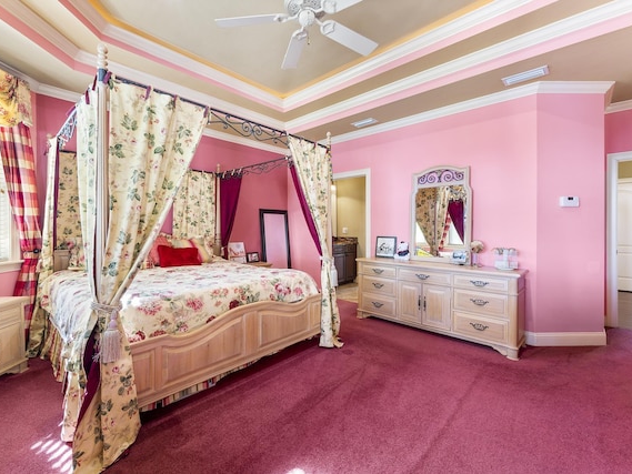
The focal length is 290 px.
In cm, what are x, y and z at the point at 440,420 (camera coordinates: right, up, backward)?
(85, -126, -204)

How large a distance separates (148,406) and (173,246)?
2.28 m

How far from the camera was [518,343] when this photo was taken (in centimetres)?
308

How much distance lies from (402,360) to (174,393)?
2078mm

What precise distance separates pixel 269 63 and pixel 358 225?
4.32 metres

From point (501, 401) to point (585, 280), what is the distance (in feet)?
6.67

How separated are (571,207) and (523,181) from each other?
0.55 m

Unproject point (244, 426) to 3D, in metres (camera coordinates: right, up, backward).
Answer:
(-0.48, -1.26, -1.93)

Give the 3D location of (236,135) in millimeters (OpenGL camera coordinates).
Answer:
(-1381, 1737, -4958)

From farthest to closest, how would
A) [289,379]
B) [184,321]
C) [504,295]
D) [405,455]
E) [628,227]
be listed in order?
[628,227]
[504,295]
[289,379]
[184,321]
[405,455]

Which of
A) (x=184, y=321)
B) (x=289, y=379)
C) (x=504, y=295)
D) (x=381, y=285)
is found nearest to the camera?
(x=184, y=321)

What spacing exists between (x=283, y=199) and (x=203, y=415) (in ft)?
14.0

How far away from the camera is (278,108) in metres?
4.36

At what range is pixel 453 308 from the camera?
3.40 metres

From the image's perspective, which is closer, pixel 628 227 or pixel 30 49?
pixel 30 49

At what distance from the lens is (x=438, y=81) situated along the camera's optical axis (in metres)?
3.31

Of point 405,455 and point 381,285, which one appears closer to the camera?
point 405,455

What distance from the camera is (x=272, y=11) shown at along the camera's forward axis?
2.61 m

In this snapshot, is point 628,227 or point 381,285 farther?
point 628,227

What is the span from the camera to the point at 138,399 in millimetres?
1897

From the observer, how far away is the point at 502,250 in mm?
3433

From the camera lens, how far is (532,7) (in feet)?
7.84

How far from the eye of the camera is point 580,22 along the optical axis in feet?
8.13
